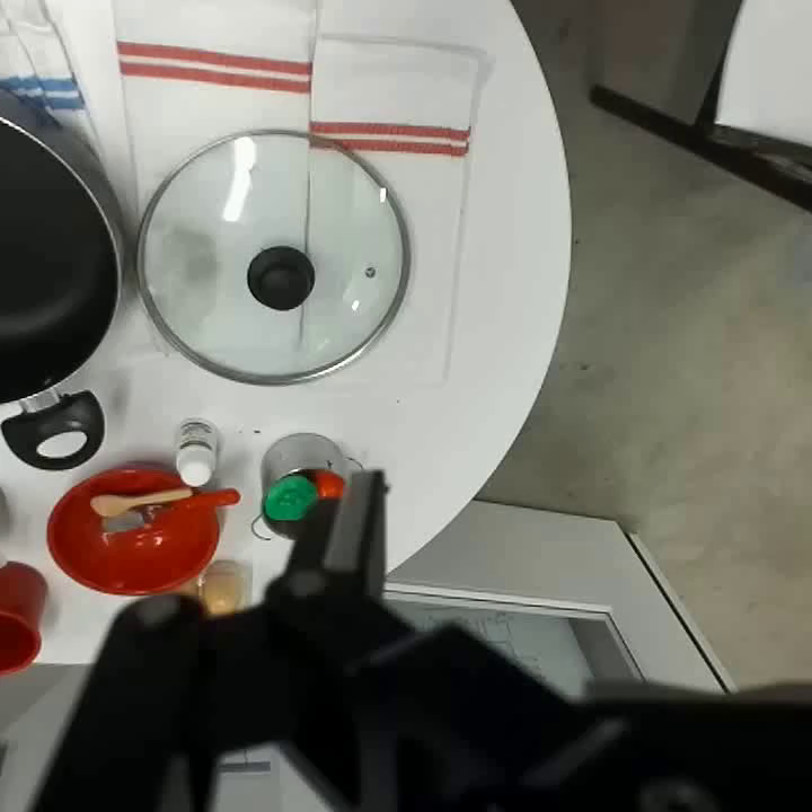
Q: Is the lid seen at (273, 229) more than 10 cm wide, edge to edge? True or false?
A: true
